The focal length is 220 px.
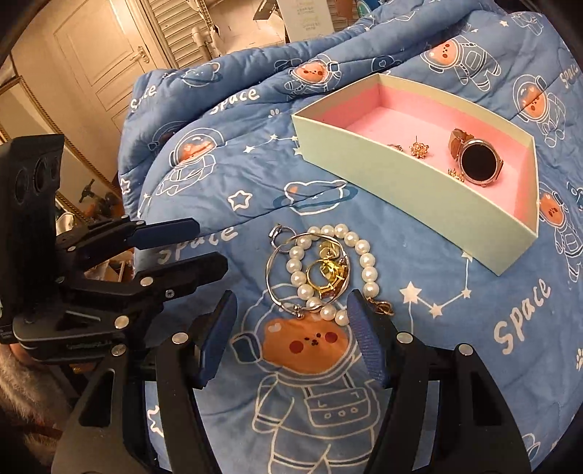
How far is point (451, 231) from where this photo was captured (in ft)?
0.39

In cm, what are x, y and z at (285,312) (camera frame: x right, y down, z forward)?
(-0.3, 4.5, 12.4)

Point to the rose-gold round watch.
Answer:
[478, 160]

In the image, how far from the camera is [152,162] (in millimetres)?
301

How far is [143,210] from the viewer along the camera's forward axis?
25.7 cm

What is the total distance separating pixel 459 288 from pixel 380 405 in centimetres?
8.3

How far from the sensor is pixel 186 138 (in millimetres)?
244

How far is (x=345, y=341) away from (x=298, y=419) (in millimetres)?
50

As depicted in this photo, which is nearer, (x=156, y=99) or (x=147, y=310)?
(x=147, y=310)

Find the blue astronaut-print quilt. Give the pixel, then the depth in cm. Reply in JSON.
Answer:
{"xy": [328, 401], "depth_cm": 9.1}

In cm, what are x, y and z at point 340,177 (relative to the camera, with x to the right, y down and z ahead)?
(4.2, -4.9, 18.0)

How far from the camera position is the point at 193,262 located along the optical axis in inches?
4.43

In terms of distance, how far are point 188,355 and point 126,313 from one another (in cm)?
3.6

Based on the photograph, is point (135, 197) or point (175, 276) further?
point (135, 197)

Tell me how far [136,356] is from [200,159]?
215 millimetres

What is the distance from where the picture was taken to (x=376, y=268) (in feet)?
0.43

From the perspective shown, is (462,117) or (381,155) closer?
(381,155)

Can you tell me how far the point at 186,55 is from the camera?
0.89m

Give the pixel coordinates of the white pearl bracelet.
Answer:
(364, 263)

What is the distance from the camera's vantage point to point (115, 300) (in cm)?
7.8
